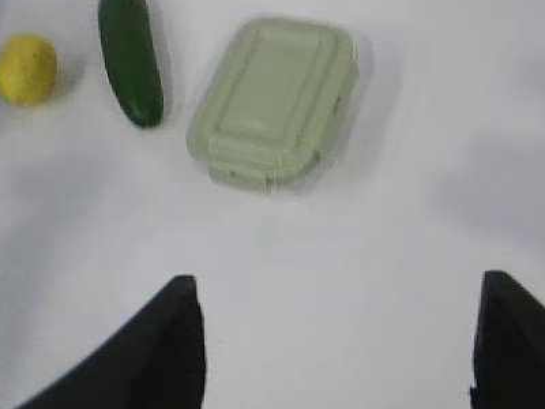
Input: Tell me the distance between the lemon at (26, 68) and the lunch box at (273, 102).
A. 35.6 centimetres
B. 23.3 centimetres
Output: B
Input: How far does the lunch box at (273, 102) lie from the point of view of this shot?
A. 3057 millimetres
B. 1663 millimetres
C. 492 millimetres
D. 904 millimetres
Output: C
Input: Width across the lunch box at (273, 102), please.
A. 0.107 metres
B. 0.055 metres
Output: A
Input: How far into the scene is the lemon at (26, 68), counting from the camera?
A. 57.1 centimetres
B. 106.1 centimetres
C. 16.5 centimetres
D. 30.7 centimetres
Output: A
